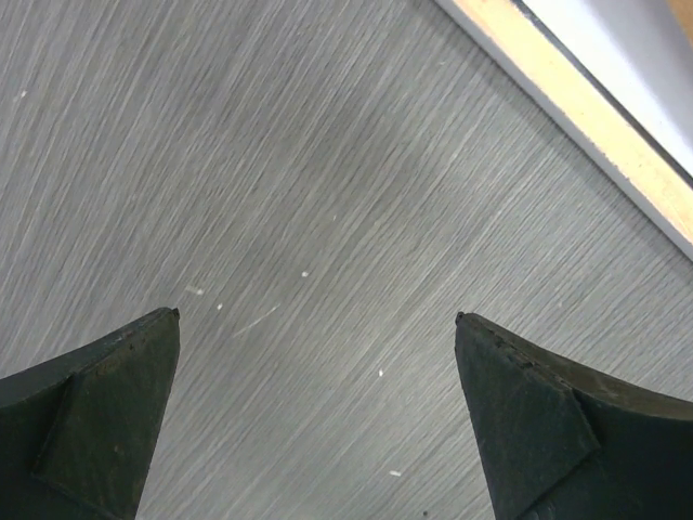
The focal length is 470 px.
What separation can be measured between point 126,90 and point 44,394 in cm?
21.4

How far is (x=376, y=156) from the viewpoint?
0.794ft

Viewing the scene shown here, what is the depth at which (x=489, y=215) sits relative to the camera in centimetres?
24.4

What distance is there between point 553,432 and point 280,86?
0.205 metres

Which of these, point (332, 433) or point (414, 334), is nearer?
point (414, 334)

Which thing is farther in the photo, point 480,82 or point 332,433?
point 332,433

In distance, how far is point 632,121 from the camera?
0.742 ft

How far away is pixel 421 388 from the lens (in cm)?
27.3

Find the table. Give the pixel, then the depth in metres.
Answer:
(135, 164), 0.255 metres

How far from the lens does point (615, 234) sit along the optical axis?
241mm

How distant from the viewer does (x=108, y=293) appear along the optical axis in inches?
10.89

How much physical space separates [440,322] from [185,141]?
171 millimetres

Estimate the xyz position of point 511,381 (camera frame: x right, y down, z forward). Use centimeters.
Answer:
(3.7, 2.7, 10.6)

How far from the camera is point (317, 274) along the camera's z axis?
0.857 feet

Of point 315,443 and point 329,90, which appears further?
point 315,443

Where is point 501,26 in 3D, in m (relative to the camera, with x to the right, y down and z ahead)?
(0.066, -0.100, 0.204)

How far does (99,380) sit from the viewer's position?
9.3cm

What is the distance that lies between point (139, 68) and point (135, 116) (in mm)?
25
